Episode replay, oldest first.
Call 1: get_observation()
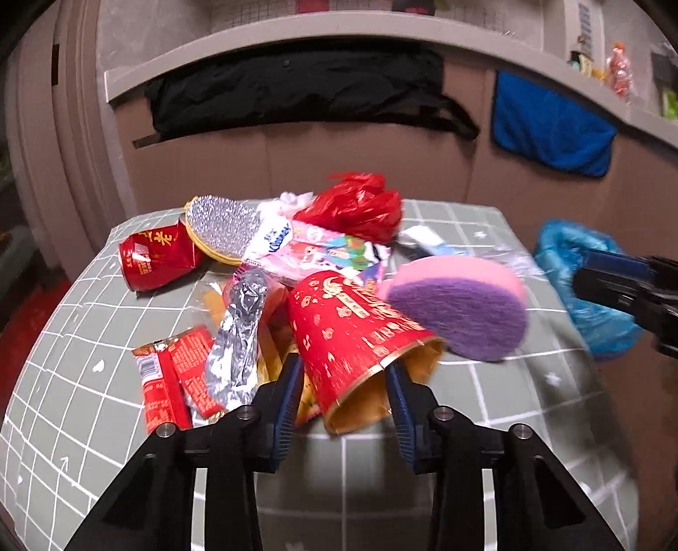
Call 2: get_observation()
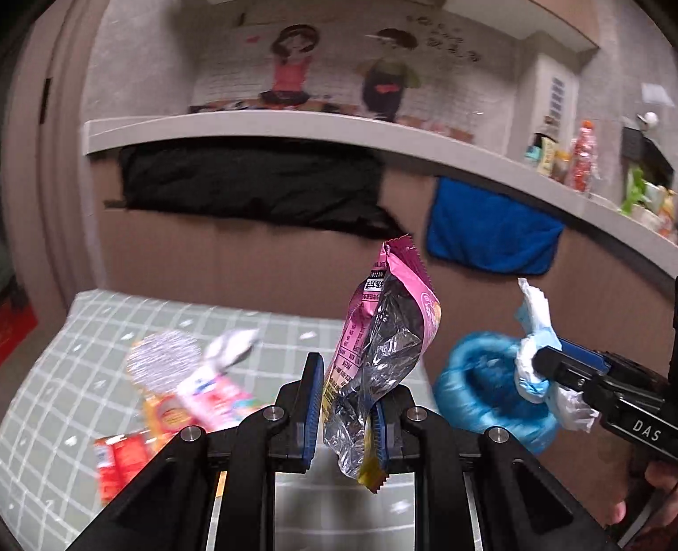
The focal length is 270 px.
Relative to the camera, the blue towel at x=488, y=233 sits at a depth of 51.4 cm.
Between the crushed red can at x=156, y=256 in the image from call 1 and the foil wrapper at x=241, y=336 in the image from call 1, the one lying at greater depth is the crushed red can.
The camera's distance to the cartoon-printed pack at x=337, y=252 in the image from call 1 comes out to 21.5 cm.
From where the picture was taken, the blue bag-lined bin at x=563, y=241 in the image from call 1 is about 35.6 cm away.
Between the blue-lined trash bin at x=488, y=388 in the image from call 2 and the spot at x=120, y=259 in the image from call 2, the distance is 105.0 cm.
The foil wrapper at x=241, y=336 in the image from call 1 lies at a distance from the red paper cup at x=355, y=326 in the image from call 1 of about 5.7 cm.
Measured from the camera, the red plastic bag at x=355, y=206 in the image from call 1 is 22.7 cm away.
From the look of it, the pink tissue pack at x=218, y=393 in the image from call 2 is 24.6 cm from the camera.
